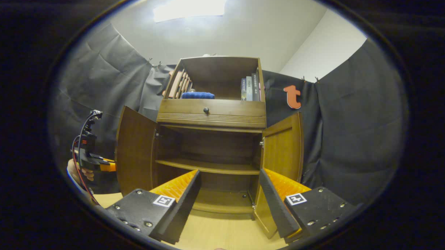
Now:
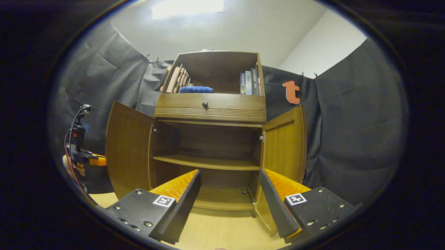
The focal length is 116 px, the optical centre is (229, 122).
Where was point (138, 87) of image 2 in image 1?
[140, 91]
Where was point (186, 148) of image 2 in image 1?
[188, 152]
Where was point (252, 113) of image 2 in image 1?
[253, 119]
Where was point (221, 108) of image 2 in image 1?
[222, 113]
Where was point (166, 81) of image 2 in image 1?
[168, 86]
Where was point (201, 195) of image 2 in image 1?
[202, 198]
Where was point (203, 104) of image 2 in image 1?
[204, 110]
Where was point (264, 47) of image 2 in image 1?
[265, 51]
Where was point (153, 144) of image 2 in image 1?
[155, 148]
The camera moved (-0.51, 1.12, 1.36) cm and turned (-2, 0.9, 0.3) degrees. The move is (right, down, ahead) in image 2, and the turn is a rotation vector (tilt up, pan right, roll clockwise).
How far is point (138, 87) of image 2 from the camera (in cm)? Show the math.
Same point in image 1: (140, 91)
Lens distortion: too large to triangulate
Depth: about 73.4 cm
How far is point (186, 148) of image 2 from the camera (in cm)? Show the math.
Same point in image 1: (188, 152)
Lens distortion: too large to triangulate
Depth: about 81.1 cm
